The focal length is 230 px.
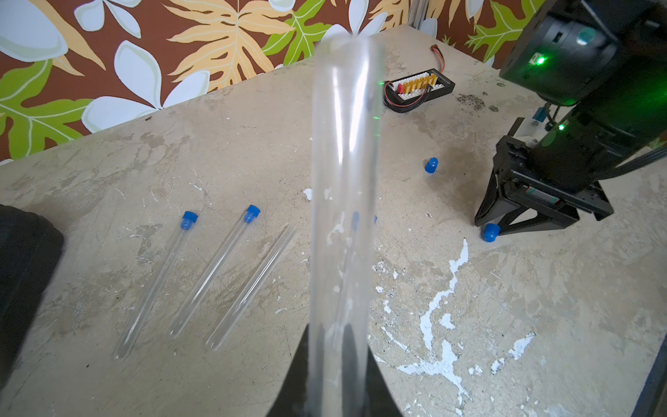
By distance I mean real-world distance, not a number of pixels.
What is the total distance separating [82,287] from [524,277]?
0.522 m

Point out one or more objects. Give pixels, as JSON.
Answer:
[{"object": "test tube", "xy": [343, 181]}]

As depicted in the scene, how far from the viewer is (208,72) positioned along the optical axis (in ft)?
1.546

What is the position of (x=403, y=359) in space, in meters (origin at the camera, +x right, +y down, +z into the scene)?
(0.072, 0.147, 0.239)

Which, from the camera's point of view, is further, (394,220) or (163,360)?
(394,220)

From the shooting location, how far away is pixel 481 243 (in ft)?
1.014

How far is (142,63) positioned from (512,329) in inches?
25.56

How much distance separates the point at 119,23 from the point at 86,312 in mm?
388

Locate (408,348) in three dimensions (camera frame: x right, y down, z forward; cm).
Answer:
(7.9, 13.9, 24.4)

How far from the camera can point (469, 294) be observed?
0.274 m

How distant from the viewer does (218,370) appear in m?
0.230

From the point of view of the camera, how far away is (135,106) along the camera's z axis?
0.433 m

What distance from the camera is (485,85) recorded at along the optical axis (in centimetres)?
51.2

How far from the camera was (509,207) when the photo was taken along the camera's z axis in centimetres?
25.5

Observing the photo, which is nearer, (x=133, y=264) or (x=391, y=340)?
(x=391, y=340)

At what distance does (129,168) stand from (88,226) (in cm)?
9.8

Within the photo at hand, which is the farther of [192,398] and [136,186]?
[136,186]

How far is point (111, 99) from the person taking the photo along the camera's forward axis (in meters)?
0.406
